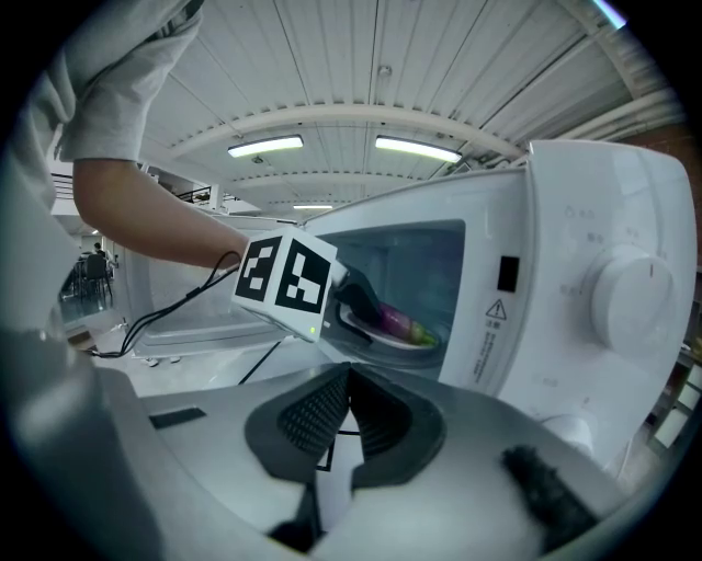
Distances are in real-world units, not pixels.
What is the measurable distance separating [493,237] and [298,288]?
148mm

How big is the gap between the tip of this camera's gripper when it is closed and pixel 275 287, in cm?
7.1

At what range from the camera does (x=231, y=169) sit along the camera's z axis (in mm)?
2763

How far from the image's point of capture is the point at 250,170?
297.3cm

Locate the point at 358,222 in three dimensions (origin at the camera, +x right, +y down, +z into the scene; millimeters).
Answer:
(6, -71, 192)

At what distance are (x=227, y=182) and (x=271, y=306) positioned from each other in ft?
16.841

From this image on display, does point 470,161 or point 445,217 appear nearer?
point 445,217

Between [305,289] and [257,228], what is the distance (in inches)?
8.18

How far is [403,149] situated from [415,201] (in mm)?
2535

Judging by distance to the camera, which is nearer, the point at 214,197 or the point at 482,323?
the point at 482,323

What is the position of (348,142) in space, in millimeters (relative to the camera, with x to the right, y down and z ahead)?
(-80, -2310, 2271)

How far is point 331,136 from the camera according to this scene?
2.099 meters

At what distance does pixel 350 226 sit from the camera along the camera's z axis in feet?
0.668

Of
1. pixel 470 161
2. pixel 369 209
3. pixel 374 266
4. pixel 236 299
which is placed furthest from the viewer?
pixel 470 161

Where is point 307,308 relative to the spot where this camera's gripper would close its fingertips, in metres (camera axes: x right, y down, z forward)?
(-0.033, -0.030, 0.036)

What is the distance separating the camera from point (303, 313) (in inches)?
5.47

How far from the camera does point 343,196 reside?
15.489 feet

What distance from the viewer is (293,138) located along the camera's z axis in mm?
1709

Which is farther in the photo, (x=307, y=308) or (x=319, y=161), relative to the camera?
(x=319, y=161)

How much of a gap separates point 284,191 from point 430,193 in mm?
5232

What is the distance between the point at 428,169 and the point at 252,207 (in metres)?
5.704

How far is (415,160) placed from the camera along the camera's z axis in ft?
8.484

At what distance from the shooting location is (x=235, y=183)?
3.399m

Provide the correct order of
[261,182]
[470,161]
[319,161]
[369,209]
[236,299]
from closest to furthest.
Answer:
[236,299]
[369,209]
[470,161]
[319,161]
[261,182]

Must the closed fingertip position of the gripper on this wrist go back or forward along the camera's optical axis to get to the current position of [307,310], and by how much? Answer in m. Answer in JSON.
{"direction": "forward", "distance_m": 0.036}

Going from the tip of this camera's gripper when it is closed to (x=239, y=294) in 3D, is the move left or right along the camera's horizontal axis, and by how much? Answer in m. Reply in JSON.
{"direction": "left", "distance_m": 0.099}

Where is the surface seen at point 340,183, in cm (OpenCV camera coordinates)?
(-31.3, -247.9, 379.1)
